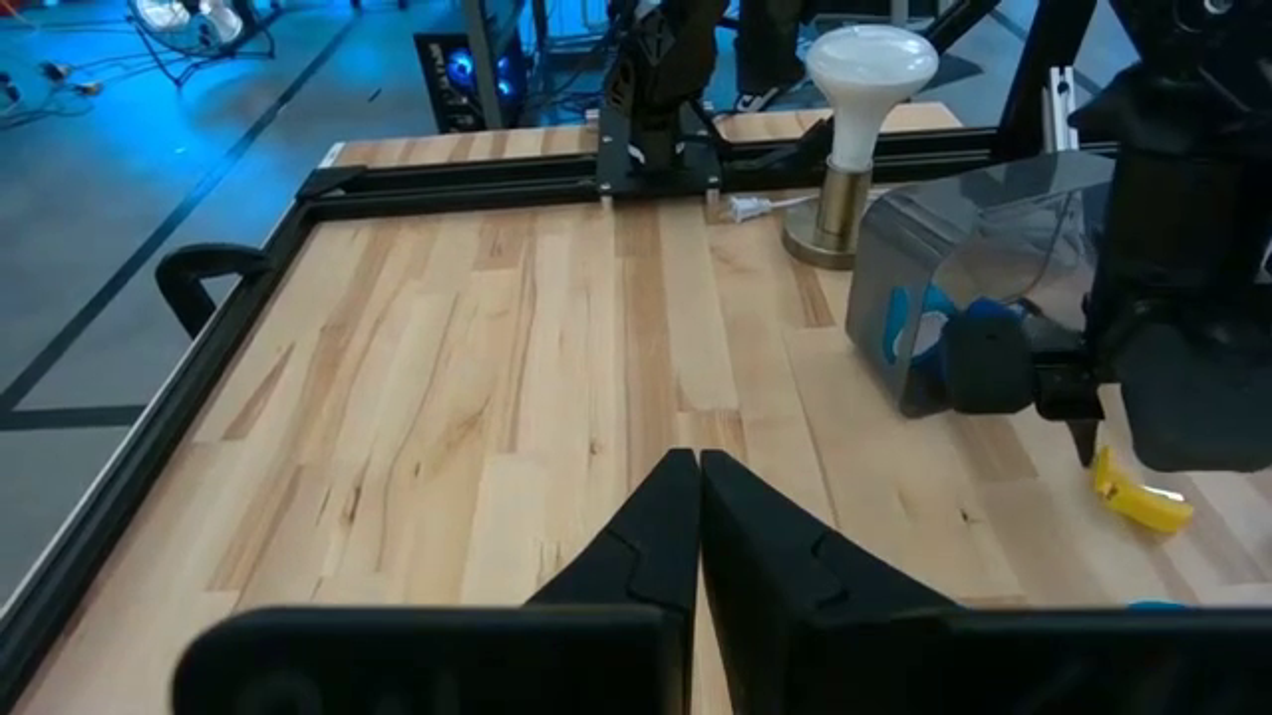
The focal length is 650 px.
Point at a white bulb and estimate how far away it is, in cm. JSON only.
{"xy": [871, 60], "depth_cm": 46.1}
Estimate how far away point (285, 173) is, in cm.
263.3
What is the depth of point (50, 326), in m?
1.99
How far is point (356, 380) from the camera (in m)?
0.50
